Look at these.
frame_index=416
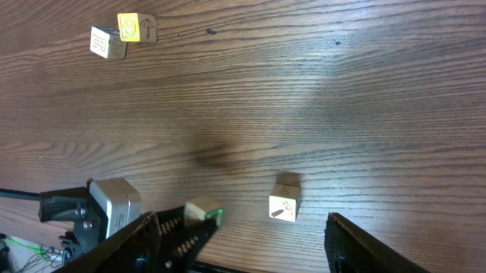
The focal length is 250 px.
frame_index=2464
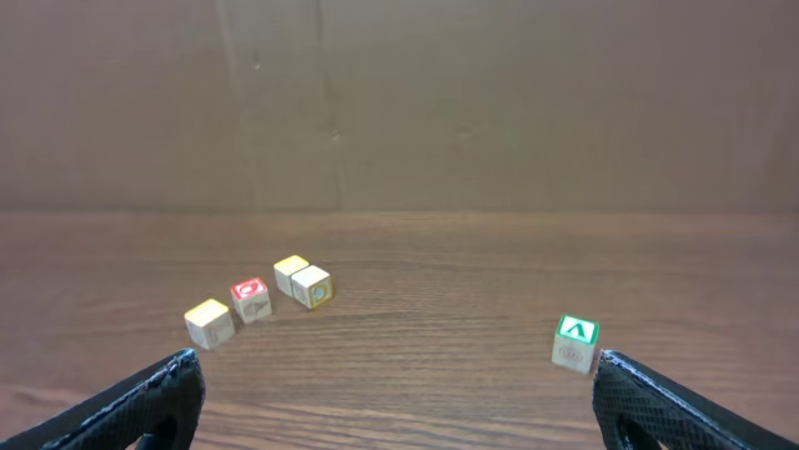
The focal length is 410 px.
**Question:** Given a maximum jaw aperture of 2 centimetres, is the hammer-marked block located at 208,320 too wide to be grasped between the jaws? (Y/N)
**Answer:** Y

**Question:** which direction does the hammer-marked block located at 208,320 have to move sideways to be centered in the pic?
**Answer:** right

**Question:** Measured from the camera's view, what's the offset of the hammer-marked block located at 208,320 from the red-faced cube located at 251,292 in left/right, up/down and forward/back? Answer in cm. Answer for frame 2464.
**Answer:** 2.7 centimetres to the left, 1.9 centimetres down and 3.5 centimetres back

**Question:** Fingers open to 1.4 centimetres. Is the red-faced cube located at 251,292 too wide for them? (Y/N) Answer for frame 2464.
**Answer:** Y

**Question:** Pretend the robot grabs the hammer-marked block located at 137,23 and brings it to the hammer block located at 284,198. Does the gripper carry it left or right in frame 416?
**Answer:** right

